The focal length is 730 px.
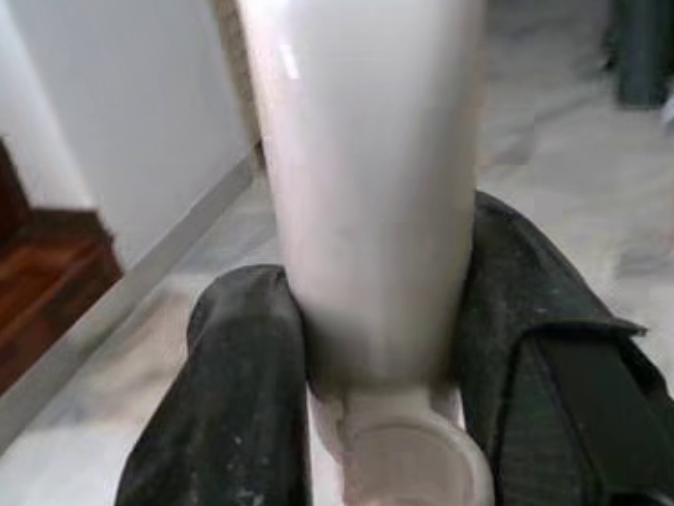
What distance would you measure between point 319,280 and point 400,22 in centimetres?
2.8

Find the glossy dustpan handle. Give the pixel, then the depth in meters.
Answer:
[361,130], 0.067 meters

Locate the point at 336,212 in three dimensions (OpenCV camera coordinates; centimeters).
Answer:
(0.0, -0.4, 7.2)

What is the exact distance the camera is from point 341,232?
0.240 feet

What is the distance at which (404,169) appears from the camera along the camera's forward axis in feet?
0.226

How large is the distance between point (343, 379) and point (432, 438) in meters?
0.012

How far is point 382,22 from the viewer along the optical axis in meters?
0.063

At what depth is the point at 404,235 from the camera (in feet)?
0.237

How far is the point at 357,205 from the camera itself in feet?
0.233

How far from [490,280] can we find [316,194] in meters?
0.020

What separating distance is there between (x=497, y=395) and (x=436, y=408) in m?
0.019

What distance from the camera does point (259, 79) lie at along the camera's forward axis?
7.6 cm

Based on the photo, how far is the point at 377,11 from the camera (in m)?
0.063

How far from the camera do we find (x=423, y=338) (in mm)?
81

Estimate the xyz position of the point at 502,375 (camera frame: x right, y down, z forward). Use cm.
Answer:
(1.6, 1.2, 6.9)

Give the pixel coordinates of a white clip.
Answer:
(402,460)
